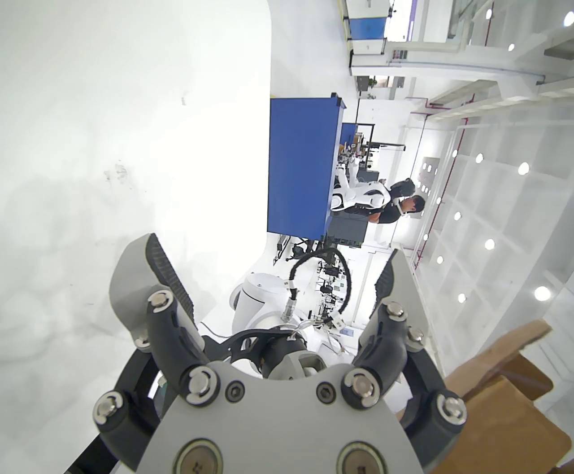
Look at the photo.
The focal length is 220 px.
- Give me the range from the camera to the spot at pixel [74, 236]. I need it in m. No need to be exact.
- 0.19 m
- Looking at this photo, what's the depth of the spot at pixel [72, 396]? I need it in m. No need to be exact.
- 0.20 m
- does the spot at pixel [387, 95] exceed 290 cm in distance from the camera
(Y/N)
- Y
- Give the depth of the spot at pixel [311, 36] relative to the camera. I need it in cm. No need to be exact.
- 276 cm
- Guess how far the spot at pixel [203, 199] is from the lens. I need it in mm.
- 352 mm
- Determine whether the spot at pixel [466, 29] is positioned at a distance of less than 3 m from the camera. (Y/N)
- N
